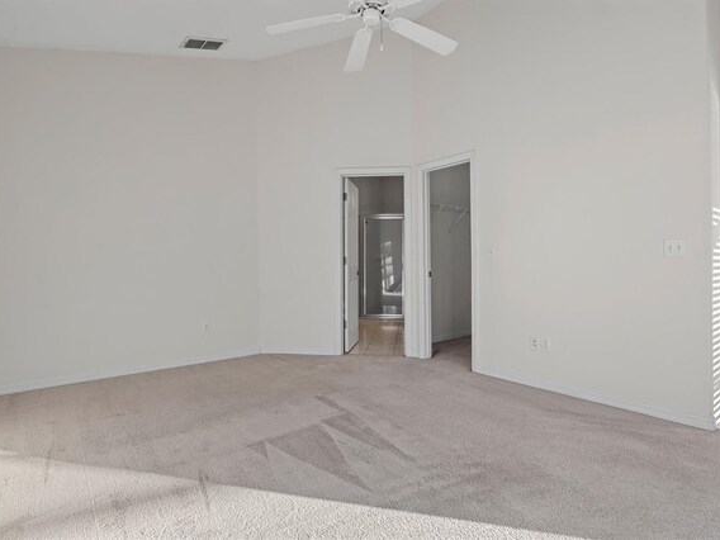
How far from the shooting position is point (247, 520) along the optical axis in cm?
204

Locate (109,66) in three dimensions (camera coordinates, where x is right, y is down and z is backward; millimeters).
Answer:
(-2342, -1903, -4639)

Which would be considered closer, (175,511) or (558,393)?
(175,511)

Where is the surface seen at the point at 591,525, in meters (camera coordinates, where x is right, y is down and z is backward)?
(0.92, 1.01, -1.97)

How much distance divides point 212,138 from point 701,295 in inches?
177

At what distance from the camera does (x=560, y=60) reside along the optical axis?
381 cm

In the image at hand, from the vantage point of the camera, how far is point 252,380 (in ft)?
14.2

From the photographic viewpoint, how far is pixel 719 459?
102 inches

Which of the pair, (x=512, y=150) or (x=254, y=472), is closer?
(x=254, y=472)

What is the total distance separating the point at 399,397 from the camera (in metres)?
3.77

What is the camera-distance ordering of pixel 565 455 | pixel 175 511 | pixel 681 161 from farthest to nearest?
pixel 681 161 > pixel 565 455 > pixel 175 511

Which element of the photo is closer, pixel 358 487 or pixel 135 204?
pixel 358 487

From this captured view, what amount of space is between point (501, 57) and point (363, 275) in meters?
5.13

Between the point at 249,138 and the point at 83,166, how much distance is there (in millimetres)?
1656

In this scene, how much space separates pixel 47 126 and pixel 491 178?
3932 millimetres

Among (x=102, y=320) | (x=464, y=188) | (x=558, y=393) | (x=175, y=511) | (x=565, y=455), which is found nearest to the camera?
(x=175, y=511)

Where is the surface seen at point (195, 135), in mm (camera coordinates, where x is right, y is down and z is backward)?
(-1684, -1385, -5089)

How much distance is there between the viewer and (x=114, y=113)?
4658 millimetres

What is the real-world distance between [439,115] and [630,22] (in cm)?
185

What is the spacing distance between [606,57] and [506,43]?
97cm

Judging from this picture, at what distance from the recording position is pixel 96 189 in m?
4.57

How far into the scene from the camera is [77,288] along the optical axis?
14.7 ft

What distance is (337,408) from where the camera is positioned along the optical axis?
3.49 m
